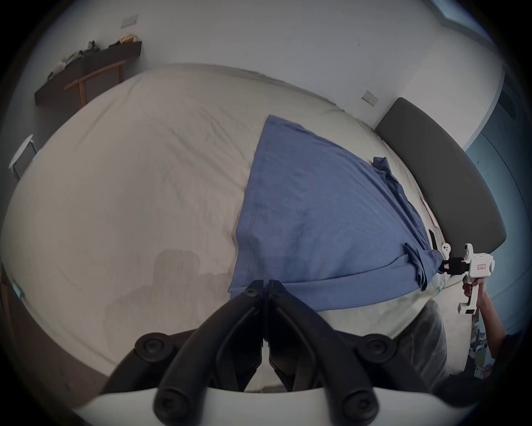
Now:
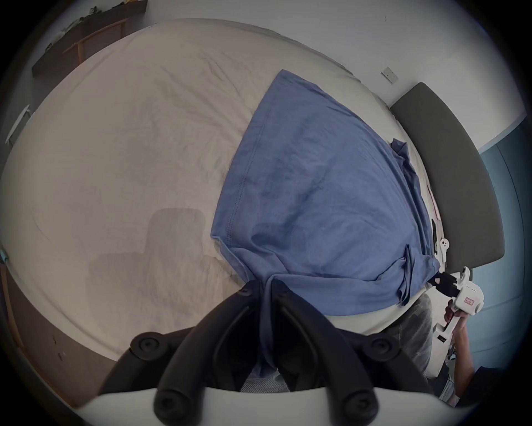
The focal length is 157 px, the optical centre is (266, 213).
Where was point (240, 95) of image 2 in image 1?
[240, 152]
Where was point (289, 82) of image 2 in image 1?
[277, 126]
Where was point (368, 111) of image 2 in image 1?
[351, 140]
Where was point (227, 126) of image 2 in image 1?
[234, 187]
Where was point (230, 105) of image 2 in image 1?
[233, 164]
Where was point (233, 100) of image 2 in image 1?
[234, 158]
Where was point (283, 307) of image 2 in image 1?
on the gripper
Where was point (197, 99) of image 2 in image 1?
[202, 159]
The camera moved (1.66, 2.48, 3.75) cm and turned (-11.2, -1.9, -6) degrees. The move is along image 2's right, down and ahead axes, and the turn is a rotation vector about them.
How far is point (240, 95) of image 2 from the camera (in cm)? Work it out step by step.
In image 1: (240, 152)
Lens distortion: too large to triangulate
Estimated depth ≈ 20.6 cm
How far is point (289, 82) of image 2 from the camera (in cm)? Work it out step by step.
In image 1: (277, 126)
Lens distortion: too large to triangulate
Estimated depth ≈ 27.7 cm
